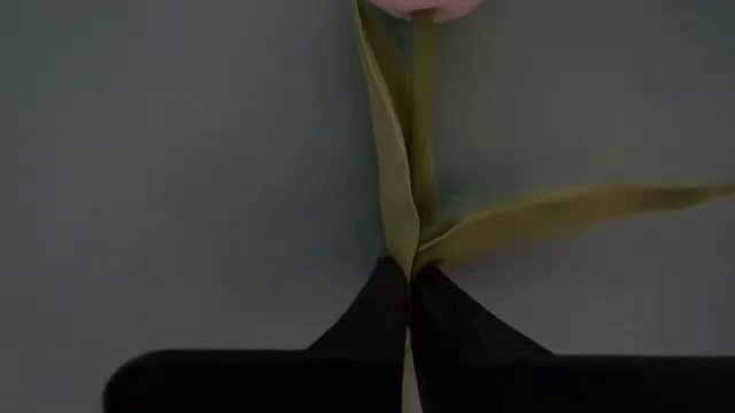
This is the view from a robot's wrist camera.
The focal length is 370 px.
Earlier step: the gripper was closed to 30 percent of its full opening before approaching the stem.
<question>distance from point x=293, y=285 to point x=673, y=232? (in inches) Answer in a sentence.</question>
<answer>A straight line from point x=293, y=285 to point x=673, y=232 would be 4.2in long.</answer>
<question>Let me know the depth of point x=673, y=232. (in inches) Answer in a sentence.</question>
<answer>Looking through the camera, point x=673, y=232 is about 4.0in away.</answer>
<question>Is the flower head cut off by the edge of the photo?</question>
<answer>Yes, at the top</answer>
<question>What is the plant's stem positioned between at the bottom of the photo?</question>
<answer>The dark gripper fingers</answer>
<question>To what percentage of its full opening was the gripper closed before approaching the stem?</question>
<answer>The gripper was closed to 30 percent of its full opening.</answer>
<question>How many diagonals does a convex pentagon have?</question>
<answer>Five</answer>
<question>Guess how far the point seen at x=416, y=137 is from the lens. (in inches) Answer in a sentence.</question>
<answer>The distance from the camera to the point seen at x=416, y=137 is 3.8in.</answer>
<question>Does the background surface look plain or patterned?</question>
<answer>Plain</answer>
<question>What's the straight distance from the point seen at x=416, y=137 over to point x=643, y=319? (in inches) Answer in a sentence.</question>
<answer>The estimated distance from point x=643, y=319 to the point seen at x=416, y=137 is 3.4in.</answer>
